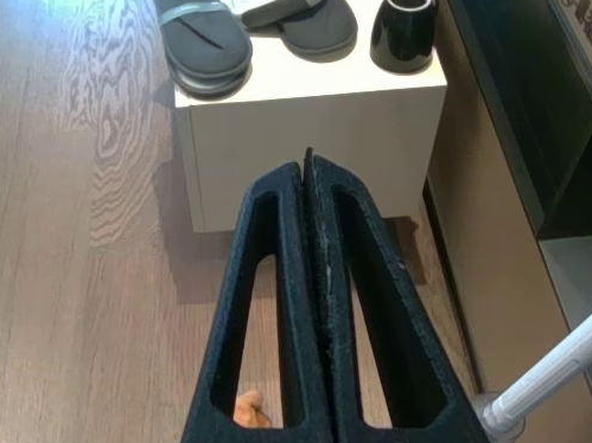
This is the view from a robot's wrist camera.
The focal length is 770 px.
In this image, the depth of the spot at pixel [558, 318] is roughly 0.93m.
The distance from the spot at pixel [558, 318] to the spot at pixel [80, 6] is 1.38m.
Of the spot at pixel [112, 372] and the spot at pixel [154, 180], the one with the larger depth is the spot at pixel [154, 180].
The depth of the spot at pixel [165, 301] is 1.32m.
Relative to the camera, the spot at pixel [521, 246] sits at a depth of 1.02m.
The spot at pixel [293, 84] sits 1.08m from the camera.
The camera sees the spot at pixel [80, 6] at a depth of 1.81m.
Taking depth into account, the spot at pixel [154, 180] and the spot at pixel [112, 372] are 0.42m apart.
